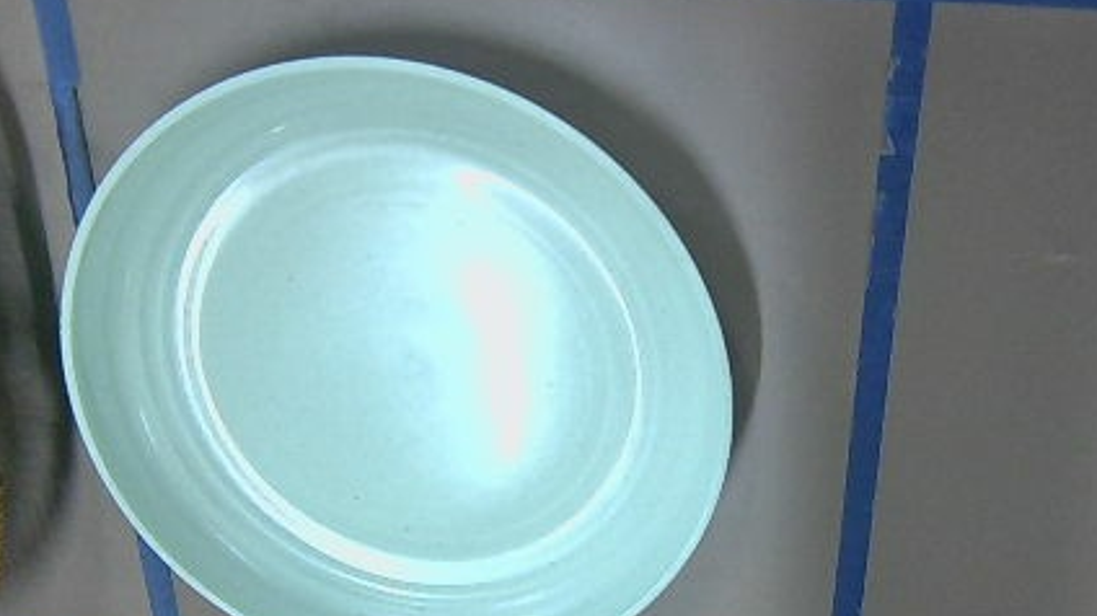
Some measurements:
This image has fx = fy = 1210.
Q1. What is the depth value of the plate located at (397, 358)?
A1. 36.6 cm

Q2. Would the plate located at (397, 358) go between two walls 29 cm apart?
A2. Yes

